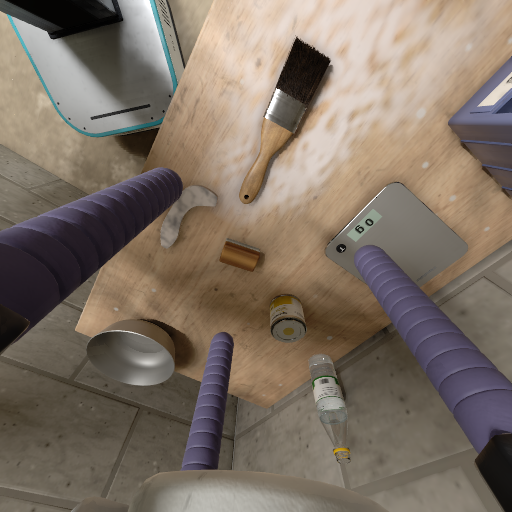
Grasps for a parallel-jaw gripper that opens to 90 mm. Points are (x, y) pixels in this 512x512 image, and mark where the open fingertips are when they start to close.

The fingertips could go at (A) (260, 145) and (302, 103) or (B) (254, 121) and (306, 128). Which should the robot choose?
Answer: B

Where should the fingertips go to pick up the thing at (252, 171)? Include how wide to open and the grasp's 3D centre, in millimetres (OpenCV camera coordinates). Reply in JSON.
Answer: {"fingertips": [[253, 126], [292, 147]], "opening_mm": 67, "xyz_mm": [26, -181, 343]}

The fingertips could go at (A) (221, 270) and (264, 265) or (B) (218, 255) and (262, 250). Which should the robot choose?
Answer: B

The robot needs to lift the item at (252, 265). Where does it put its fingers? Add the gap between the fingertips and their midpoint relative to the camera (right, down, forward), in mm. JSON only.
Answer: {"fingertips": [[218, 256], [262, 248]], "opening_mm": 89, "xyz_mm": [-31, -7, 441]}

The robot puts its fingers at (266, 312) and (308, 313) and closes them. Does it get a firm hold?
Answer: Yes

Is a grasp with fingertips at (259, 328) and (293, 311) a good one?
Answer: No

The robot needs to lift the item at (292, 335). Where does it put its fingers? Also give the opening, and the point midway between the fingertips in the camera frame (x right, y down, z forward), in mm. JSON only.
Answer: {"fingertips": [[266, 321], [308, 317]], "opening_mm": 90, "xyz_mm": [66, 135, 478]}

